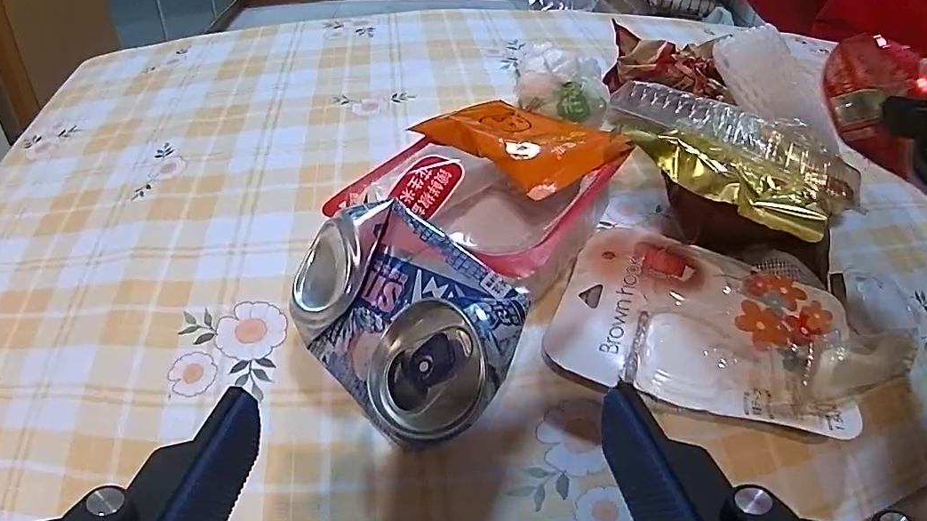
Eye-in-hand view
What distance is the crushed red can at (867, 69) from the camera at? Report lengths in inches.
7.6
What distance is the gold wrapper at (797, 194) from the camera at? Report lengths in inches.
8.2
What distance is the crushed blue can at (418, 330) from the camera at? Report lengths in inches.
8.1
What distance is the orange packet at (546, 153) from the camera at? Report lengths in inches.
10.9
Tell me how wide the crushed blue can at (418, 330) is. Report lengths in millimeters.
78
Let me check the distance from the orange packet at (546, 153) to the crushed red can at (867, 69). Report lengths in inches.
7.0
